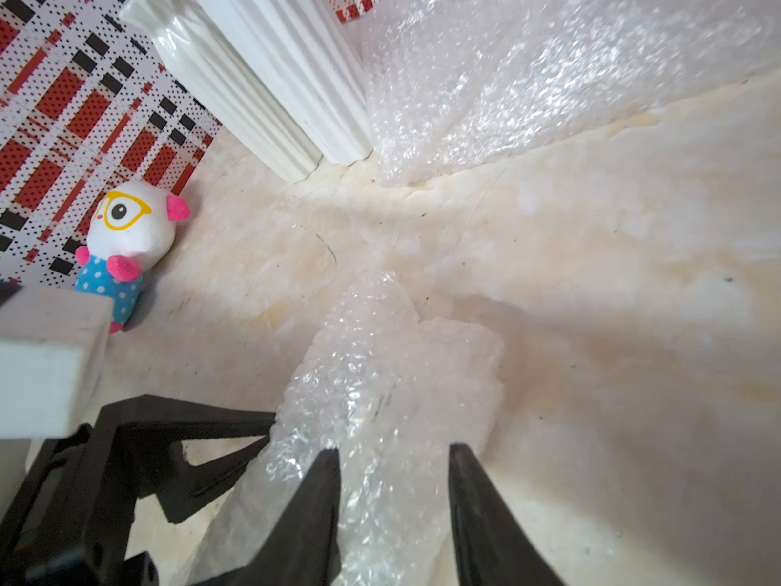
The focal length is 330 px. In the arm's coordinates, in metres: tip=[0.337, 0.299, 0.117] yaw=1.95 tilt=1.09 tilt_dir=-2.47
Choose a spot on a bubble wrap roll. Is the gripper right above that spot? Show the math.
Bubble wrap roll: at (492, 76)
Spot straight below the gripper: (485, 489)
Error right in the image ~ 0.052 m
Error up in the image ~ 0.227 m
Image right, in the arm's axes = (cos(yaw), sin(yaw)) = (cos(1.95), sin(1.95)) = (-0.370, 0.929)
Image up, in the arm's axes = (-sin(yaw), cos(yaw)) = (-0.929, -0.370)
Move = error right * image right + error up * image up = 0.052 * (-0.370, 0.929) + 0.227 * (-0.929, -0.370) = (-0.230, -0.036) m
Target = tip + move = (0.337, 0.299) + (-0.230, -0.036) = (0.107, 0.263) m
Length of the move = sqrt((-0.230)**2 + (-0.036)**2) = 0.233 m
Lined up (within 0.02 m)? 0.233 >= 0.02, so no
